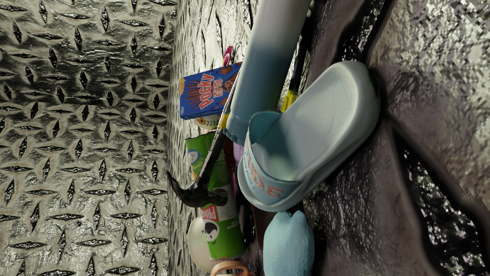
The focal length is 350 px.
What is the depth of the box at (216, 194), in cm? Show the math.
Opposite edges: (219, 128), (220, 206)
True size across the line of sight ≈ 16.6 cm
Size in pixels = √((220 − 219)² + (206 − 128)²) = 78 px
Depth = focal length × true size ÷ size in pixels = 350 × 16.6 ÷ 78 = 74.5 cm
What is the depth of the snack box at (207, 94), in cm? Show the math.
Opposite edges: (179, 116), (242, 62)
True size across the line of sight ≈ 15.8 cm
Size in pixels = √((242 − 179)² + (116 − 62)²) = 83 px
Depth = focal length × true size ÷ size in pixels = 350 × 15.8 ÷ 83 = 66.6 cm
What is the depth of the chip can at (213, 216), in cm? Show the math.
Opposite edges: (201, 134), (229, 260)
True size across the line of sight ≈ 24.3 cm
Size in pixels = √((229 − 201)² + (260 − 134)²) = 129 px
Depth = focal length × true size ÷ size in pixels = 350 × 24.3 ÷ 129 = 65.9 cm
